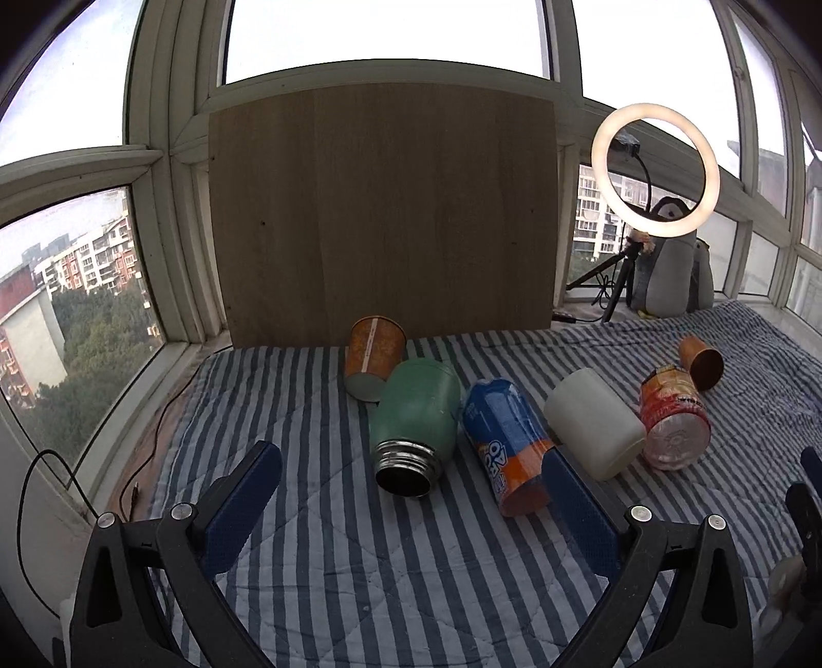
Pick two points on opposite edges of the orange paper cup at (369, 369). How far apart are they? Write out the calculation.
True size: about 10.3 cm
Endpoints: (360, 401), (386, 317)
Apparent size = sqrt((386 - 360)^2 + (401 - 317)^2) = 88 px
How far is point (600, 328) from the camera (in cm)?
50.9
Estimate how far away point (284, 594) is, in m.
0.169
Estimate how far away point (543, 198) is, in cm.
41.7
